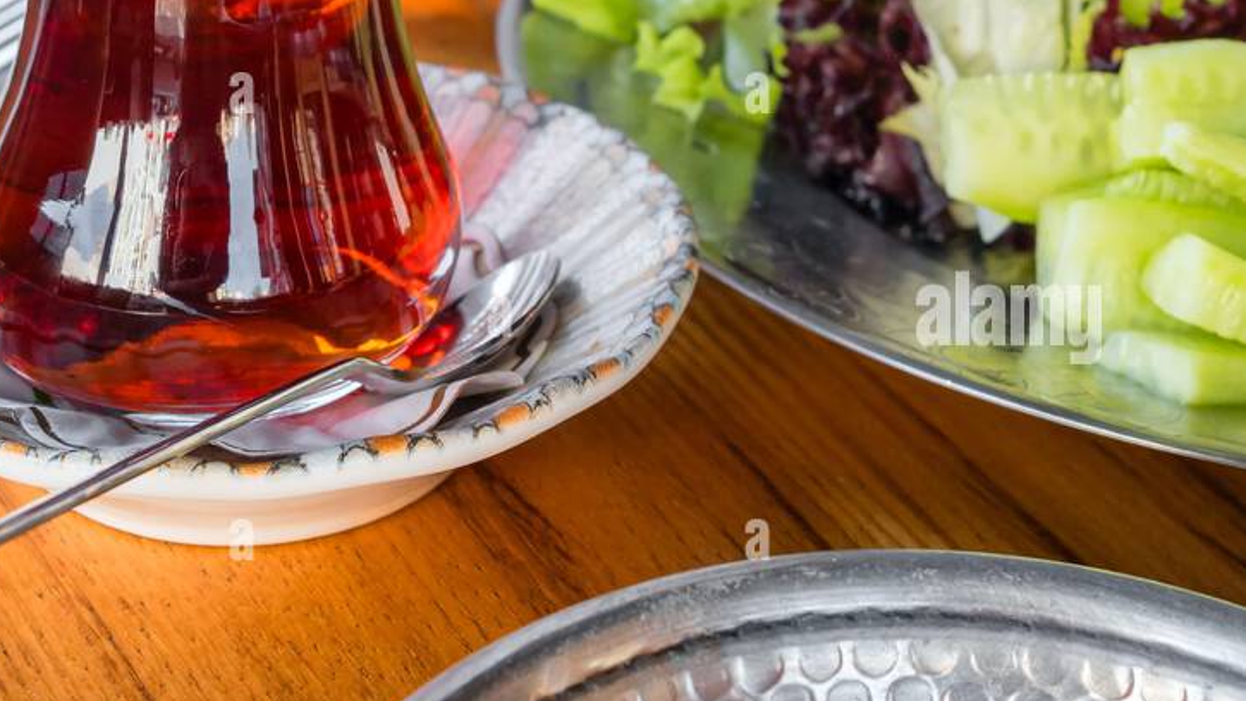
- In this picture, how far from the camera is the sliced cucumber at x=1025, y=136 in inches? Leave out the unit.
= 19.7
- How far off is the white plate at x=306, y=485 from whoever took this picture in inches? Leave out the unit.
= 16.9
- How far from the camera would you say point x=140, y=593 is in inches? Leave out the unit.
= 17.8
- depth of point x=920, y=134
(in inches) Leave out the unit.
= 20.3
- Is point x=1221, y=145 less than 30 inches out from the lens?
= Yes
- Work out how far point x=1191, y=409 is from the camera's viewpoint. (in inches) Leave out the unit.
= 18.2
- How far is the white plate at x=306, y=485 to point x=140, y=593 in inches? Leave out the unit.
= 1.5
